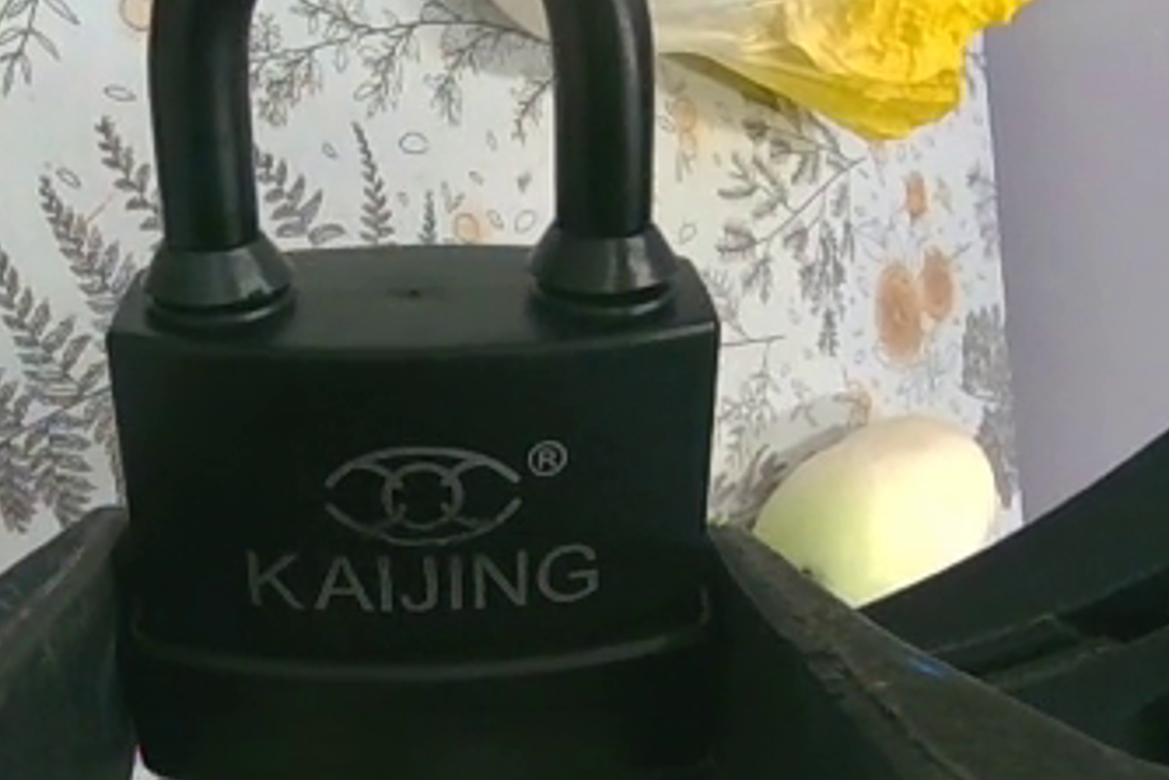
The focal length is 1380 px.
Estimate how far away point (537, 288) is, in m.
0.122
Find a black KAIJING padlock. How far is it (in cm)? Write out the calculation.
Pixel: (418, 466)
Endpoints: (124, 299), (708, 299)
Size in the image = 708 - 124 = 584 px
Physical size ≈ 5.1 cm
Depth = focal length × physical size / size in the image = 1380 × 5.1 / 584 = 12.1 cm
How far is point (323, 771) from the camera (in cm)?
12.5
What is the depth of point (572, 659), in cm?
12.3
